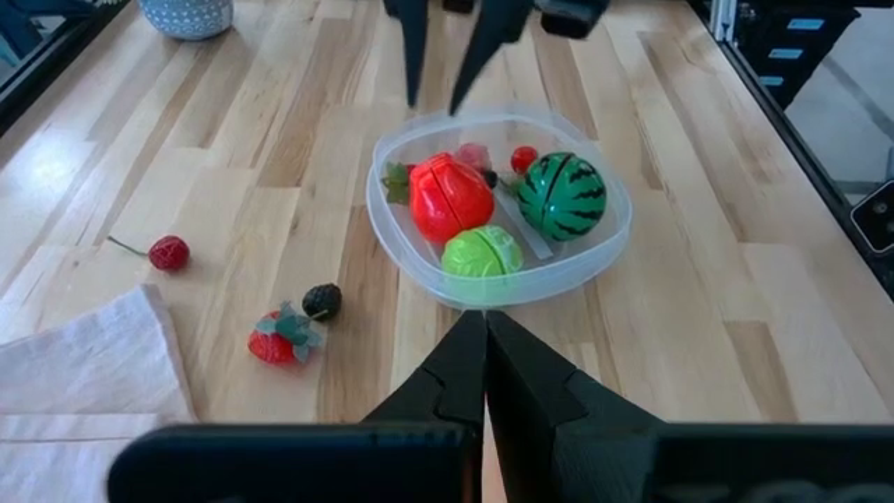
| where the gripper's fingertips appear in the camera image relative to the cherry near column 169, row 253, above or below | below |
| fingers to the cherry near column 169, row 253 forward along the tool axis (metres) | 0.199 |
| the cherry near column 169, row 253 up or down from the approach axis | down |
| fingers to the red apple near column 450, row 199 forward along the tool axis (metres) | 0.203 |
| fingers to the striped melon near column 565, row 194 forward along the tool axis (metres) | 0.196 |
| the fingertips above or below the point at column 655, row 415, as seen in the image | above |
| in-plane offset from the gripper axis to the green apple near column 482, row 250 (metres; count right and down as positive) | (0.009, 0.037) |
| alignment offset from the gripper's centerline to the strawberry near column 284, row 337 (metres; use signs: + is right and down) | (-0.111, 0.082) |
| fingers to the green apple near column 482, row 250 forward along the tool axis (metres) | 0.172 |
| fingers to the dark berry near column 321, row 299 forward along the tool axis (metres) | 0.166 |
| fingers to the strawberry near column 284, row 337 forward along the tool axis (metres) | 0.142 |
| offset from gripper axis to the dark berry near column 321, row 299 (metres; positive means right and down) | (-0.093, 0.069) |
